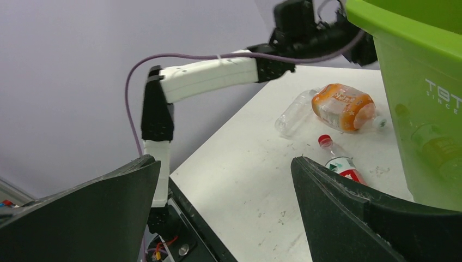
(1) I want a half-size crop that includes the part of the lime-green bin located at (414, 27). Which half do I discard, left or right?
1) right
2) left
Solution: 2)
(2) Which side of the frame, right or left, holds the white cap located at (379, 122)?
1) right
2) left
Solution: 1)
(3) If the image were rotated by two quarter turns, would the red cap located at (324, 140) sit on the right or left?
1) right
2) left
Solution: 2)
